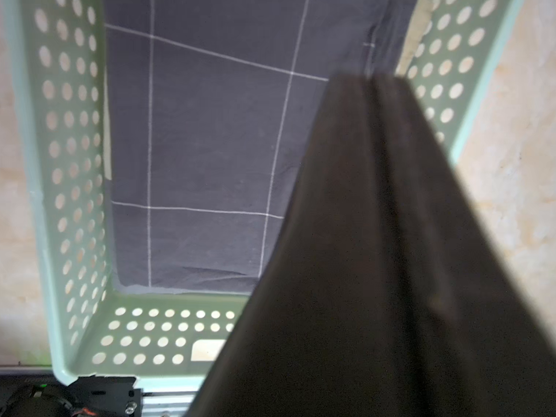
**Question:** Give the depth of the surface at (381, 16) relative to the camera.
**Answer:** 0.188 meters

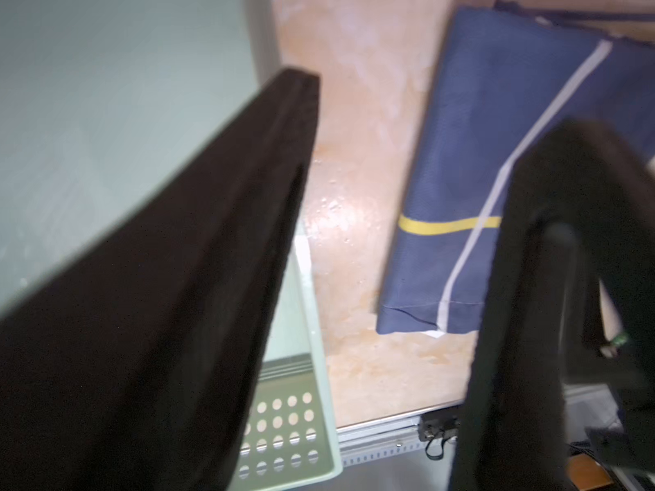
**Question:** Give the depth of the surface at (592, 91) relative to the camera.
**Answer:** 0.192 meters

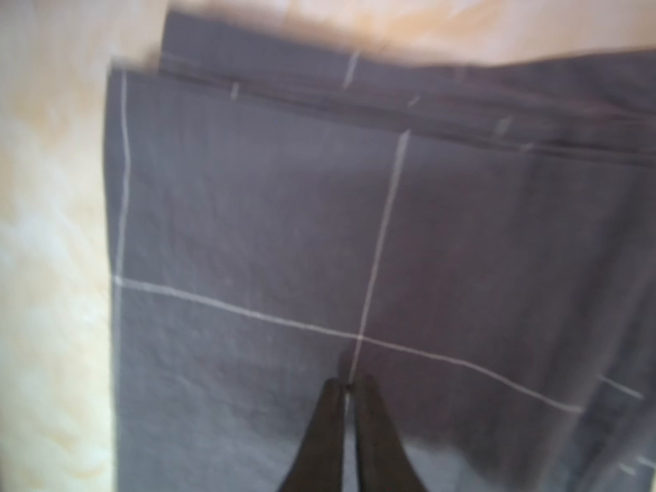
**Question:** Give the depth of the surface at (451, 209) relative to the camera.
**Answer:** 0.099 meters

